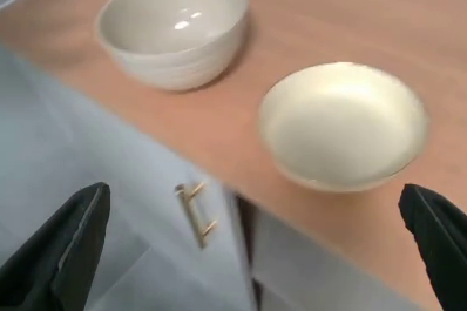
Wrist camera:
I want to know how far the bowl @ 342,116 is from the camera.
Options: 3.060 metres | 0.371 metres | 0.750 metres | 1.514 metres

0.371 metres

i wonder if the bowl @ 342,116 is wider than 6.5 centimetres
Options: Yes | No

Yes

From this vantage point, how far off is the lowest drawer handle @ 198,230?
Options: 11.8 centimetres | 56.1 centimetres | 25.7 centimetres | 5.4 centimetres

56.1 centimetres

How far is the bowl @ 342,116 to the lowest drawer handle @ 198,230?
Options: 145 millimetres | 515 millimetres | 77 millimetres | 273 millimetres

273 millimetres

